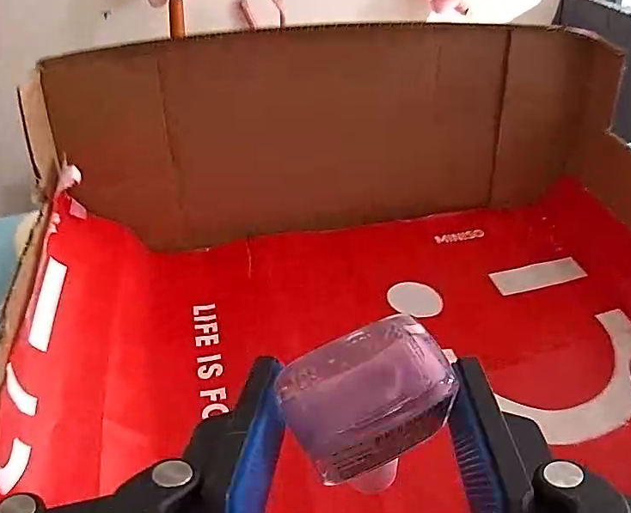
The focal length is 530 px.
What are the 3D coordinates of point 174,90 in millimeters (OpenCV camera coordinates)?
(-80, -92, 280)

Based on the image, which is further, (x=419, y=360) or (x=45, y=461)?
(x=45, y=461)

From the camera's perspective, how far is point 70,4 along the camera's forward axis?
1098mm

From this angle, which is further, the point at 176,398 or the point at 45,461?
the point at 176,398

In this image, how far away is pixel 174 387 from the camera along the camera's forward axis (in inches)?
9.89

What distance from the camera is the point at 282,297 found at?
0.305m

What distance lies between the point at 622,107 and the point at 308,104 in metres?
1.304

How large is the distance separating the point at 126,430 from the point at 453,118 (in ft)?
0.861

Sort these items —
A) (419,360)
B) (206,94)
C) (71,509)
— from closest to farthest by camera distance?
(71,509) → (419,360) → (206,94)

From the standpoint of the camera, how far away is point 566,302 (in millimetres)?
299

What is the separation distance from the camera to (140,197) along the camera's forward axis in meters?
0.313

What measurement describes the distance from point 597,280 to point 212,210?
25.4 centimetres

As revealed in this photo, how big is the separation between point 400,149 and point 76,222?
0.675ft

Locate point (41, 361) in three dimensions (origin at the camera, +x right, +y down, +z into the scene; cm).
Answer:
(-12.5, 4.8, 21.6)

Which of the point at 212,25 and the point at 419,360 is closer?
the point at 419,360

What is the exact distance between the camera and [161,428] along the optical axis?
0.229 m

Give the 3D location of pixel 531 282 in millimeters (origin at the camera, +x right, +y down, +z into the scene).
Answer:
(136, 17, 315)

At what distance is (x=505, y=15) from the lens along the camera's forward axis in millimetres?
1398

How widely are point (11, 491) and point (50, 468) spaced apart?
0.024 m

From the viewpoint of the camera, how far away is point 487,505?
78 millimetres

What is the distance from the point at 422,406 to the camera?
0.100 m

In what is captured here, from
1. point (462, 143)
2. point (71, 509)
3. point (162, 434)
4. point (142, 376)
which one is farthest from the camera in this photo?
point (462, 143)

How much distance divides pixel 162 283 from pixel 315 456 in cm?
23.2
